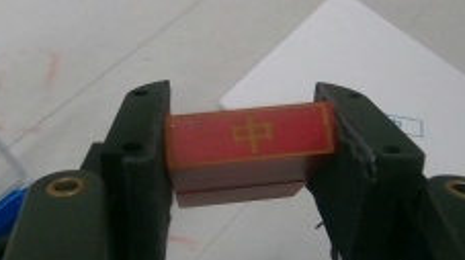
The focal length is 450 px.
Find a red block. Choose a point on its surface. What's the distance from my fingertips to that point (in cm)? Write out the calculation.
Where the fingertips would meet: pixel (230, 142), depth ≈ 10.8 cm
Red block: pixel (244, 154), depth ≈ 9.1 cm
Forward = object depth − fingertip depth = 9.1 − 10.8 = -1.7 cm
Right of the fingertips ≈ 0.2 cm
Down from the fingertips ≈ 0.3 cm
Straight-line distance = √(forward² + right² + down²) = √((-1.7)² + 0.2² + 0.3²) = 1.7 cm
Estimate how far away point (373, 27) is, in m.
0.24
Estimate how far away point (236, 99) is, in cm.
21.4
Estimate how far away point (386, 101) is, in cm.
22.4
